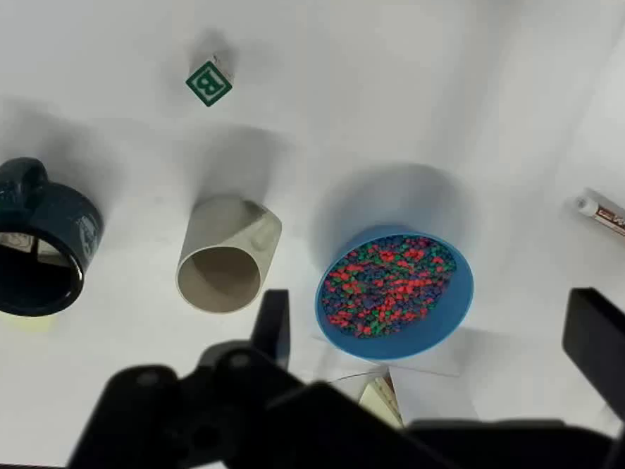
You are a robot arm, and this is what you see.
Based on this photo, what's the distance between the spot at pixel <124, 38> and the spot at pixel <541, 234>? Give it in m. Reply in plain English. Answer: The spot at pixel <124, 38> and the spot at pixel <541, 234> sit about 0.487 meters from each other.
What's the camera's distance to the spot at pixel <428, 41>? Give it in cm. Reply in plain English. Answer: Looking through the camera, the spot at pixel <428, 41> is about 47.4 centimeters away.
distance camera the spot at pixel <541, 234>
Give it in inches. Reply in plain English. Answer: The spot at pixel <541, 234> has a depth from the camera of 23.7 inches.
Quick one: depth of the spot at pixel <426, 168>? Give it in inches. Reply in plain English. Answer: The distance between the lens and the spot at pixel <426, 168> is 21.4 inches.
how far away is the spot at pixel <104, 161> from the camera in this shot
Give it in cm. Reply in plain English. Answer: The depth of the spot at pixel <104, 161> is 51.4 centimeters.
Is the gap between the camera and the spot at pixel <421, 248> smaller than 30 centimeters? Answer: no
